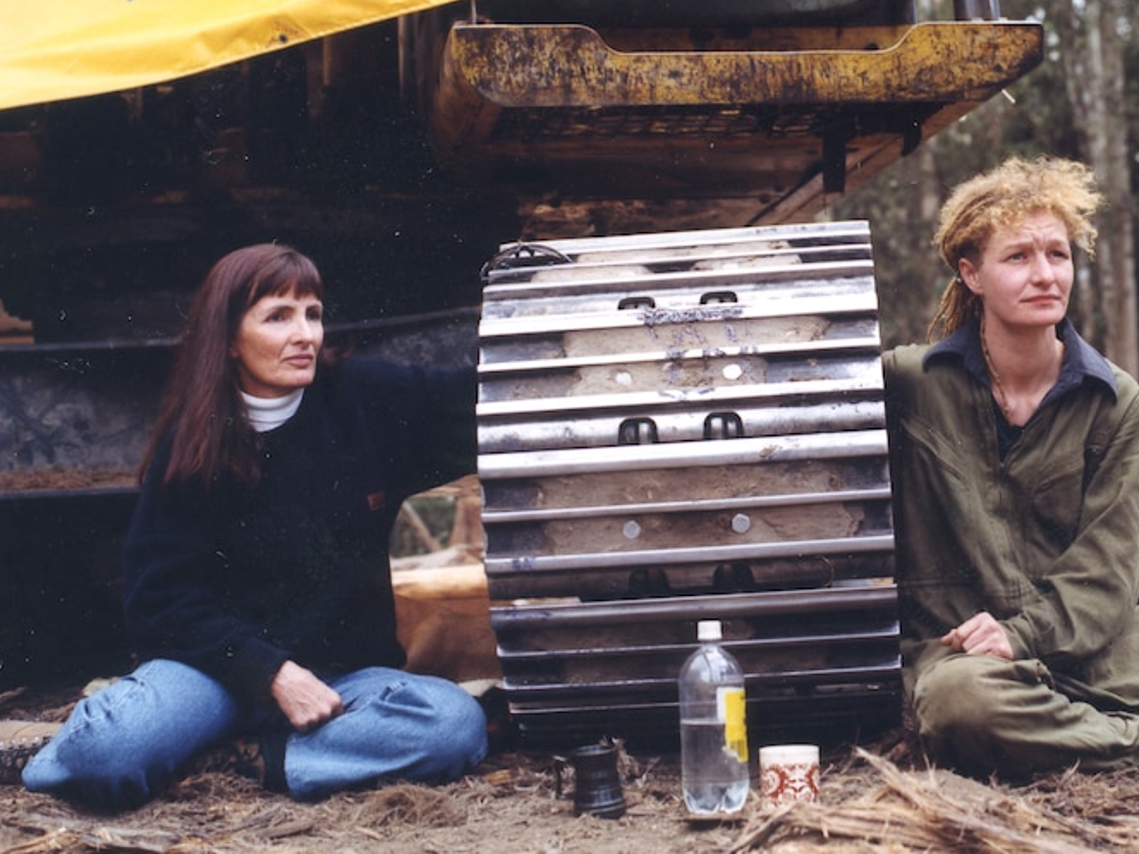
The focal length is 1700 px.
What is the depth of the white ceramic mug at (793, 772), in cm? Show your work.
Edges: (759, 775), (820, 775)
True size ≈ 12.3 cm
Size in pixels = 820 - 759 = 61 px
Distance = focal length · true size / size in pixels = 1700 · 12.3 / 61 = 342.8 cm
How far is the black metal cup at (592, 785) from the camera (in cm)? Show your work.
Edges: (593, 743), (603, 819)
True size ≈ 16.2 cm
Size in pixels = √((603 - 593)² + (819 - 743)²) = 77 px
Distance = focal length · true size / size in pixels = 1700 · 16.2 / 77 = 357.7 cm
